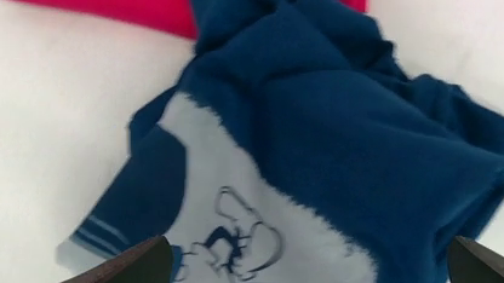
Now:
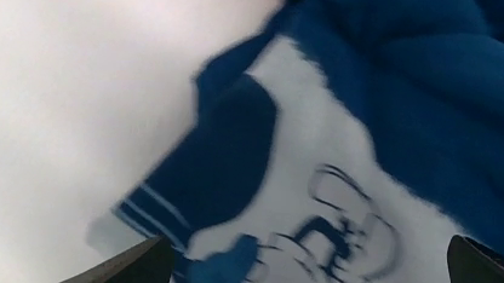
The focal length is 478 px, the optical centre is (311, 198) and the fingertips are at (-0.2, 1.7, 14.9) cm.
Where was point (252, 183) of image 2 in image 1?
[175, 205]
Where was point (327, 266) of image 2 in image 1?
[228, 264]
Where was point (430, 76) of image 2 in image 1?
[296, 109]
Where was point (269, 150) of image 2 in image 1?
[184, 179]
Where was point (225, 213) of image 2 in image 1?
[157, 230]
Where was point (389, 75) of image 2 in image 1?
[265, 111]
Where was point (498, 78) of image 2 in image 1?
[346, 105]
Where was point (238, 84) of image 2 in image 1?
[151, 132]
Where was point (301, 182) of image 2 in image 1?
[208, 201]
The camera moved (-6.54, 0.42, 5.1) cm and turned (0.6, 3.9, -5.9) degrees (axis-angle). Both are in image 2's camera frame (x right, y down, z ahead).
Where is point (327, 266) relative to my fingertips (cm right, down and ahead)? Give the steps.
Same point in image 1: (228, 264)
Lens distortion: small
Corrected for the turn = (228, 264) rotated by (-0.6, -3.9, 5.9) degrees = (187, 259)
Shift in x = 187 - 327 = -140 px
Pixels from centre = 187 - 311 = -124 px
Depth = (focal length * move right - pixels from centre * move ahead) / shift = (478 * (-6.54) - (-124) * 5.1) / (-140) = (-3126.12 - (-632.4)) / (-140) = -2493.72 / (-140) = 17.8 cm
Right of the camera = (x - centre x) * depth / focal length = (327 - 311) * 17.8 / 478 = 0.6 cm
Down from the camera = (y - centre y) * depth / focal length = (266 - 198) * 17.8 / 478 = 2.5 cm
From the fingertips = (right, down, depth) - fingertips = (0.6, 2.5, 17.8) - (-0.2, 1.7, 14.9) = (0.8, 0.8, 2.9) cm
Between the fingers? no
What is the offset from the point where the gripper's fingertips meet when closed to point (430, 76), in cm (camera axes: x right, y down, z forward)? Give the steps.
Same point in image 1: (296, 109)
Lens distortion: small
Corrected for the turn = (296, 109) rotated by (-0.6, -3.9, 5.9) degrees = (272, 111)
Shift in x = 272 - 430 = -158 px
Pixels from centre = 272 - 311 = -39 px
Depth = (focal length * move right - pixels from centre * move ahead) / shift = (478 * (-6.54) - (-39) * 5.1) / (-158) = (-3126.12 - (-198.9)) / (-158) = -2927.22 / (-158) = 18.5 cm
Right of the camera = (x - centre x) * depth / focal length = (430 - 311) * 18.5 / 478 = 4.6 cm
Down from the camera = (y - centre y) * depth / focal length = (76 - 198) * 18.5 / 478 = -4.7 cm
From the fingertips = (right, down, depth) - fingertips = (4.6, -4.7, 18.5) - (-0.2, 1.7, 14.9) = (4.8, -6.4, 3.6) cm
Between the fingers? no
